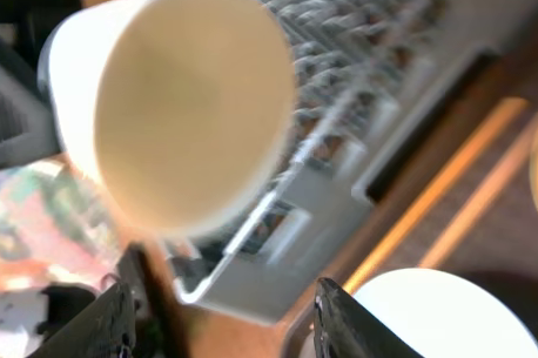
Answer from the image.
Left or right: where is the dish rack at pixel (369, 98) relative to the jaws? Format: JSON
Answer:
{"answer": "right"}
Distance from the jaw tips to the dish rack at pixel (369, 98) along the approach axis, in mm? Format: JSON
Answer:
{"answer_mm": 207}
